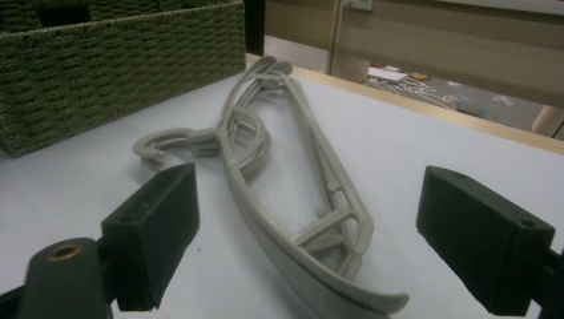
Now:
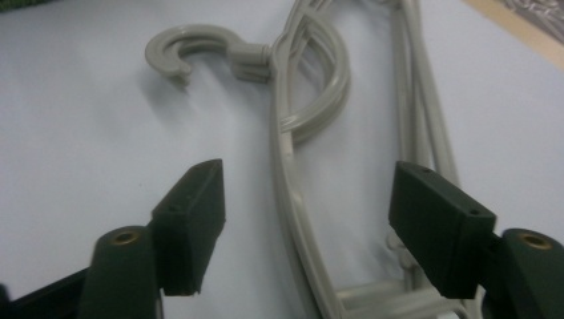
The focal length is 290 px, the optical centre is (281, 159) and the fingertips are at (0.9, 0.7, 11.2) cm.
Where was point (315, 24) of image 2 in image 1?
[241, 113]
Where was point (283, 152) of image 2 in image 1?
[237, 177]
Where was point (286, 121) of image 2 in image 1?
[233, 161]
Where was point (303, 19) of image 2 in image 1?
[233, 112]
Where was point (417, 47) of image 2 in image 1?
[306, 114]
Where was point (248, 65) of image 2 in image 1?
[202, 143]
